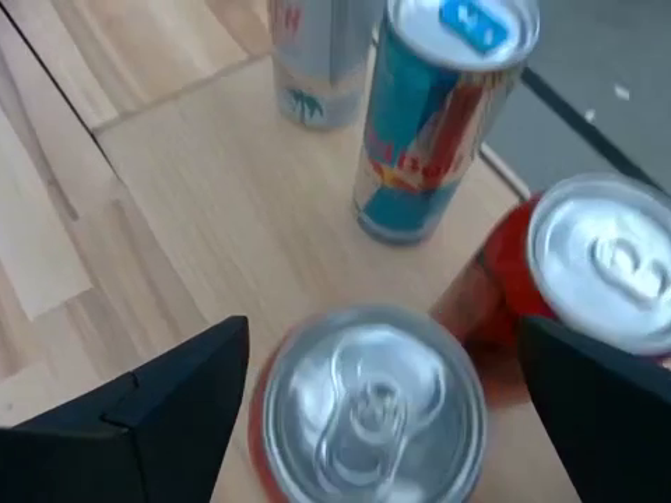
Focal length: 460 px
Which direction in the image, down or up, should the soda can at column 366, row 433 be moved toward the red can at column 593, row 259?
Up.

Is the red can at column 593, row 259 placed to the left of the hand?
No.

The soda can at column 366, row 433 is fixed in place; which horizontal direction should the red can at column 593, row 259 be shifted to reach it?
Left.

